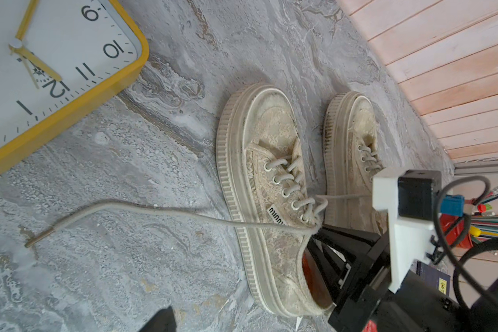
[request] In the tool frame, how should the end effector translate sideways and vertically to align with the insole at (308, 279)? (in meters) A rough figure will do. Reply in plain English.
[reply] The in-plane displacement from the gripper axis to the insole at (308, 279) amounts to 0.03 meters right and 0.13 meters down.
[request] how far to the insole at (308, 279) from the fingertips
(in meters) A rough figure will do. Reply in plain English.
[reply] The separation between the fingertips and the insole at (308, 279) measures 0.19 meters.
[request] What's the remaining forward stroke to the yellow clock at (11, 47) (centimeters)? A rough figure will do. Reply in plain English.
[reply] The approach-axis offset between the TCP and the yellow clock at (11, 47) is 12 centimeters.
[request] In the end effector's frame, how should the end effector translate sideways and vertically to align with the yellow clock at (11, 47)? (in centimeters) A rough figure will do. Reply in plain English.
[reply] In gripper coordinates, pointing the fingers straight at the yellow clock at (11, 47) calls for a shift of 17 centimeters left and 8 centimeters up.
